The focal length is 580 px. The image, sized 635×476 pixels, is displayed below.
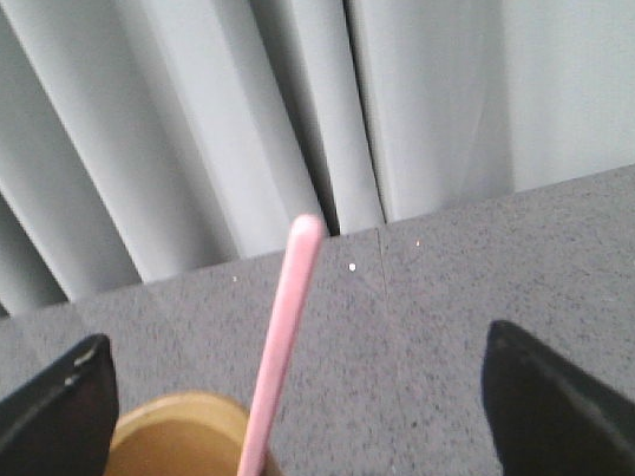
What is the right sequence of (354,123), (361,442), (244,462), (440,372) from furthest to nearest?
(354,123) → (440,372) → (361,442) → (244,462)

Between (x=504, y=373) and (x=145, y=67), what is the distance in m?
0.45

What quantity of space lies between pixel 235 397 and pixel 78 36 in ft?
0.98

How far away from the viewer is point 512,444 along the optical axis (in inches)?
4.13

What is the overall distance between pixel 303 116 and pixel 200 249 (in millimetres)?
175

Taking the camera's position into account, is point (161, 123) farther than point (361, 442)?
Yes

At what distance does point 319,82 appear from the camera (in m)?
0.45

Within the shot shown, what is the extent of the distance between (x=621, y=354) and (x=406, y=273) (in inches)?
6.17

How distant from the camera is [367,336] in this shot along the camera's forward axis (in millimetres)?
409

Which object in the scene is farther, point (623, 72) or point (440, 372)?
point (623, 72)

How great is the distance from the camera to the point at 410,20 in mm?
429

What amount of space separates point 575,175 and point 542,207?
7.1 cm

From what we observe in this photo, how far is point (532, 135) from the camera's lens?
1.672 feet

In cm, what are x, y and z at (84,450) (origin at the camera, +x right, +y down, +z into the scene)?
(-3.9, 3.5, 9.8)

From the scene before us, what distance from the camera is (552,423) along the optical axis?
0.298ft

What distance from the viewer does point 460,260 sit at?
0.45m

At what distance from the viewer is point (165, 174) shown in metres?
0.53

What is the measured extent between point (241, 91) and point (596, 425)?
40.3cm

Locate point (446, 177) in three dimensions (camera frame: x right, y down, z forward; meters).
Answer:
(0.112, -0.052, 0.507)

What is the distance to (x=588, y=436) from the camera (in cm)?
8.1

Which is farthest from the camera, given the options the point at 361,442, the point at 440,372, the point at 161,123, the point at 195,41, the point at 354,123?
the point at 161,123

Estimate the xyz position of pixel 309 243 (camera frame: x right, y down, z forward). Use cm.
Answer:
(-0.2, 0.1, 12.9)

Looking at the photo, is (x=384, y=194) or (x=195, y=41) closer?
(x=195, y=41)
